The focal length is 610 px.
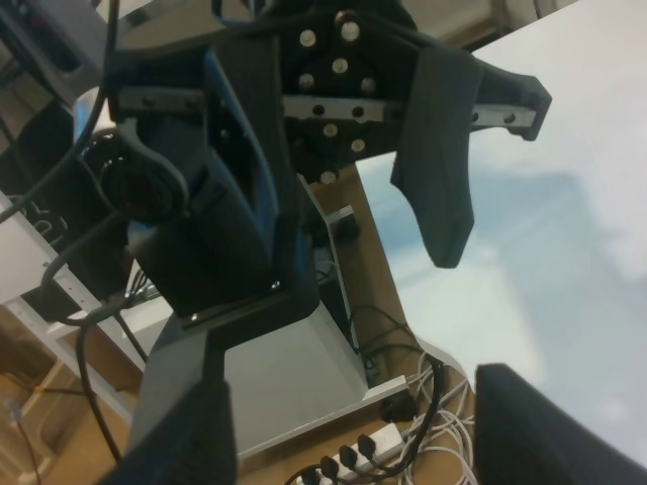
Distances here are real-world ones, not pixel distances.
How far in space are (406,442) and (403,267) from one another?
2.234 ft

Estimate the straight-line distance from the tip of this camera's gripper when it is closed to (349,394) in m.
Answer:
0.989

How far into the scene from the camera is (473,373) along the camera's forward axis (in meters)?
0.369

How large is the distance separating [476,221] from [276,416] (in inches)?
28.69

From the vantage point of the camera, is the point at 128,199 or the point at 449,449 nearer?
the point at 128,199

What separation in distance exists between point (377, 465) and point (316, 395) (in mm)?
154

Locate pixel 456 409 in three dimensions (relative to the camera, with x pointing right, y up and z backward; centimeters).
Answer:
(23.7, -28.8, -107.9)

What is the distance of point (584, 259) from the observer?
1.319ft

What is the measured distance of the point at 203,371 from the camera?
40.0 centimetres

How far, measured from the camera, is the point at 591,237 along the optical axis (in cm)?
41.3

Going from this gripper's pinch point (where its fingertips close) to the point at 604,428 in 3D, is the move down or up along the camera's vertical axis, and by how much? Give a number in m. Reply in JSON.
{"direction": "down", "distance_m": 0.062}

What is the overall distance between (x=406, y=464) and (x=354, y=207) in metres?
0.822

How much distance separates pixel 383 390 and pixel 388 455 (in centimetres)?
11.8

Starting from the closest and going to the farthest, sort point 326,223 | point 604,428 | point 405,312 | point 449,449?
point 604,428, point 405,312, point 449,449, point 326,223

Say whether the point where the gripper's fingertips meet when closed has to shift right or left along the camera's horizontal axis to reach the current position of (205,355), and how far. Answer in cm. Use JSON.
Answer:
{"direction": "left", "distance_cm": 8.4}

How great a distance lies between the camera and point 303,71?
0.213m

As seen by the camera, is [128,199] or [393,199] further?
[393,199]

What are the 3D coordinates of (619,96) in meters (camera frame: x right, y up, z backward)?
(0.254, 0.128, -0.525)

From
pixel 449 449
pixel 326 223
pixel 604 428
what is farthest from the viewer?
pixel 326 223

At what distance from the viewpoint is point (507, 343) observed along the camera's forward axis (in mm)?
376

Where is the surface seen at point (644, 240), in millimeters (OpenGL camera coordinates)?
(206, 3, -392)

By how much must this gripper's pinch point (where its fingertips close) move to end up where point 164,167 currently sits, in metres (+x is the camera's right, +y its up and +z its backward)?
(-0.103, 0.080, -0.260)

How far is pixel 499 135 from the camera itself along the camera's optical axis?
55.6 cm

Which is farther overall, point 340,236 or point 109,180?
point 340,236

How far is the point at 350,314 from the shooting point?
4.145ft

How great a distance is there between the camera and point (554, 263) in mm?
410

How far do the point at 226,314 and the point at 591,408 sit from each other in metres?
0.245
